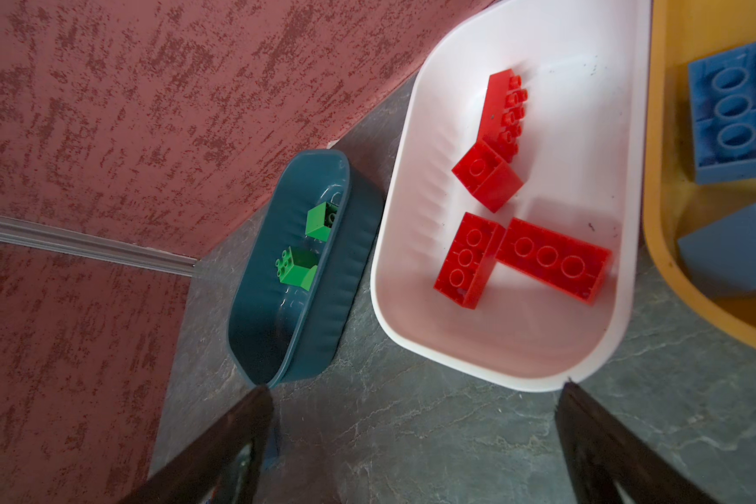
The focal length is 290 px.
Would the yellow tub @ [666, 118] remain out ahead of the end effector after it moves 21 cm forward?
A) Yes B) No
B
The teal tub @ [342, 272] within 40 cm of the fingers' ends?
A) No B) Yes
B
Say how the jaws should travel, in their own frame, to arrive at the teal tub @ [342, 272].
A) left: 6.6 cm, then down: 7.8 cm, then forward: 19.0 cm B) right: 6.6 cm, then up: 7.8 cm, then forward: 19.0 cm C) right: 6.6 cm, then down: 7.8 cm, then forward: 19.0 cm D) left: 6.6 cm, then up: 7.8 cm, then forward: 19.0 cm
A
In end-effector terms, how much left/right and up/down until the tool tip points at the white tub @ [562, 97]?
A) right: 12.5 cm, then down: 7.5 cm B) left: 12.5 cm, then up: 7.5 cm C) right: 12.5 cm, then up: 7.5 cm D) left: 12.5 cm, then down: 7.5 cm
C
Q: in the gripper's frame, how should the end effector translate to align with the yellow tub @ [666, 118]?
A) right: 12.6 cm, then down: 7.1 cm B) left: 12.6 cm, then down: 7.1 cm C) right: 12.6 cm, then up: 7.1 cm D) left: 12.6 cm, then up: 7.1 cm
C
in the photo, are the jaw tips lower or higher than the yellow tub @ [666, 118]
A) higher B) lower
B
